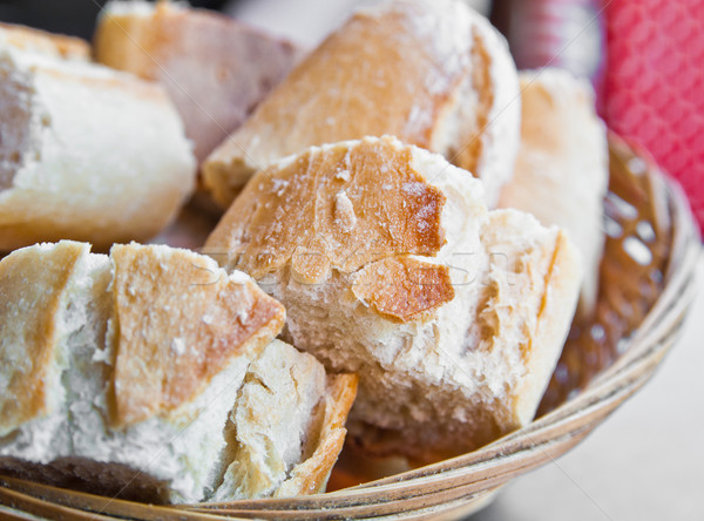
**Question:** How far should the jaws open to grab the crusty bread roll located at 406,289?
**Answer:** roughly 7.7 cm

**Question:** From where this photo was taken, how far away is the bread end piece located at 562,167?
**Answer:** roughly 30.3 cm

